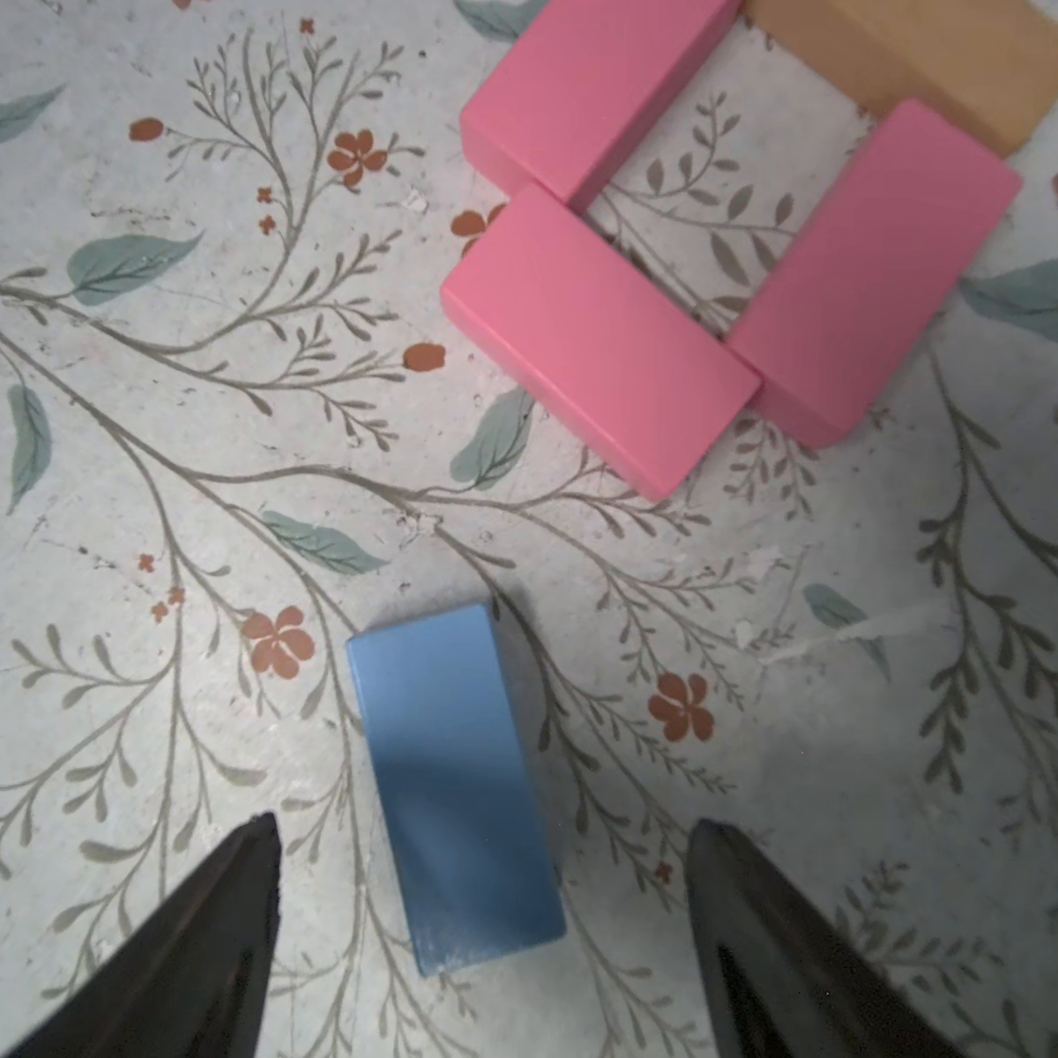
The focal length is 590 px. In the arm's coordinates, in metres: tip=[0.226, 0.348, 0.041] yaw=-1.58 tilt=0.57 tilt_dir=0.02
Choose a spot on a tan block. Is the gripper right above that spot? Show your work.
Tan block: at (925, 55)
Where the gripper would land: (496, 821)
Offset right in the image ~ 0.086 m
Offset up in the image ~ 0.140 m
Image right, in the arm's axes = (cos(yaw), sin(yaw)) = (cos(-1.58), sin(-1.58)) = (-0.009, -1.000)
Image up, in the arm's axes = (-sin(yaw), cos(yaw)) = (1.000, -0.009)
Move = offset right * image right + offset up * image up = 0.086 * (-0.009, -1.000) + 0.140 * (1.000, -0.009) = (0.139, -0.087) m
New position = tip + move = (0.226, 0.348) + (0.139, -0.087) = (0.365, 0.261) m
Distance to move = sqrt(0.139**2 + (-0.087)**2) = 0.164 m
Lined up (within 0.02 m)? 0.164 >= 0.02, so no
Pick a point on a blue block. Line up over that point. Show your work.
Blue block: at (458, 787)
Where the gripper would land: (496, 821)
Offset right in the image ~ -0.007 m
Offset up in the image ~ 0.005 m
Image right, in the arm's axes = (cos(yaw), sin(yaw)) = (cos(-1.58), sin(-1.58)) = (-0.009, -1.000)
Image up, in the arm's axes = (-sin(yaw), cos(yaw)) = (1.000, -0.009)
Move = offset right * image right + offset up * image up = -0.007 * (-0.009, -1.000) + 0.005 * (1.000, -0.009) = (0.005, 0.007) m
New position = tip + move = (0.226, 0.348) + (0.005, 0.007) = (0.231, 0.355) m
Distance to move = sqrt(0.005**2 + 0.007**2) = 0.009 m
Lined up before the move (within 0.02 m)? 0.009 < 0.02, so yes
